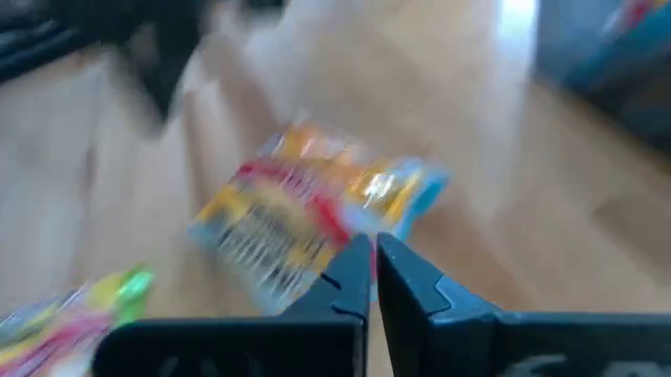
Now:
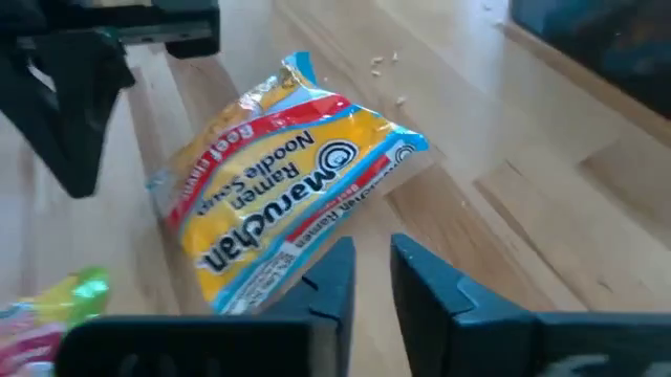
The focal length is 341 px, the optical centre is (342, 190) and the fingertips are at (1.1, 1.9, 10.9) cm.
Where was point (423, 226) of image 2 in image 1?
[439, 257]
